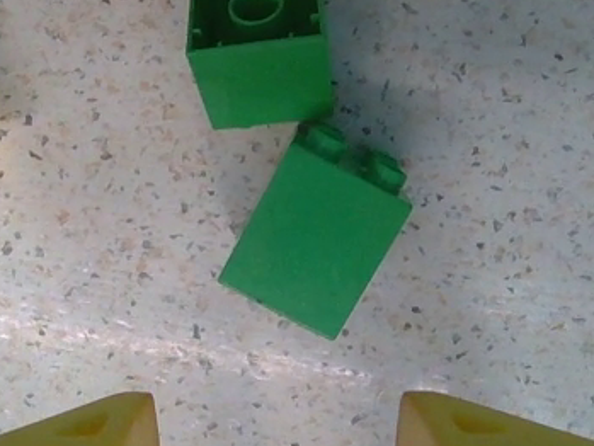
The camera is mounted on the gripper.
Say left or right: where is the gripper relative to the green lego seen at (329,215) in the picture? Format: JSON
=> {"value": "left"}
Advancing 3.6 inches: do the gripper fingertips stop short of the green lego seen at (329,215)? Format: JSON
=> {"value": false}
